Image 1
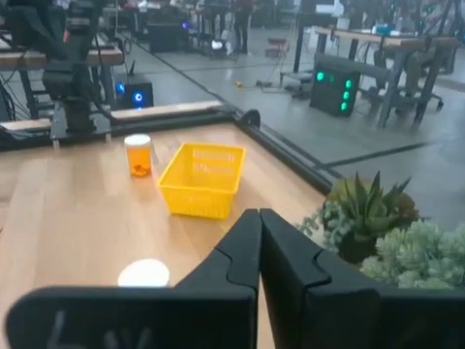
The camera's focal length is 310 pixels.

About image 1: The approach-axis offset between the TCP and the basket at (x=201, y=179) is 42.1cm.
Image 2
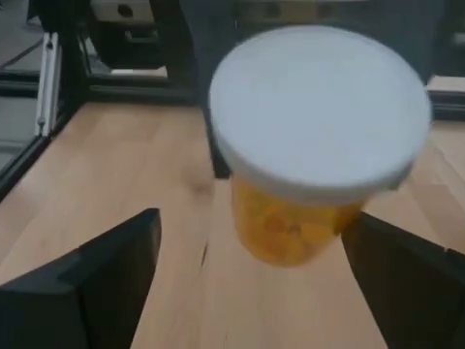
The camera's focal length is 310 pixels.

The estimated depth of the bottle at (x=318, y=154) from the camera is 5.6cm.
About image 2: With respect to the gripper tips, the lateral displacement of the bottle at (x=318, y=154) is 0.7cm right.
